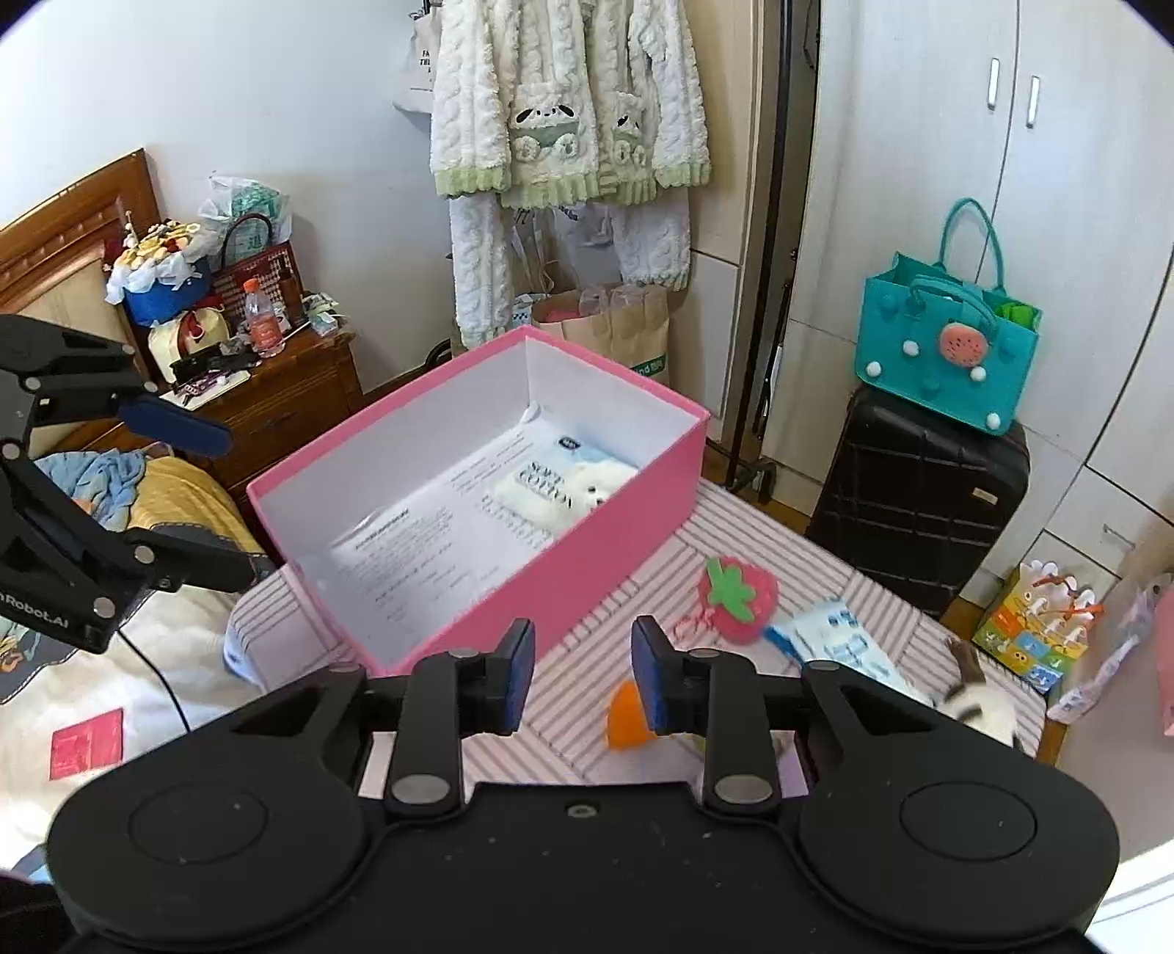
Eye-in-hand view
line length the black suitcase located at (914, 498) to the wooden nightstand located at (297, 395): 46.3 inches.
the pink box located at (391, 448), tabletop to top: 3.9 inches.
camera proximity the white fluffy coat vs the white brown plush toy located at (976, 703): The white brown plush toy.
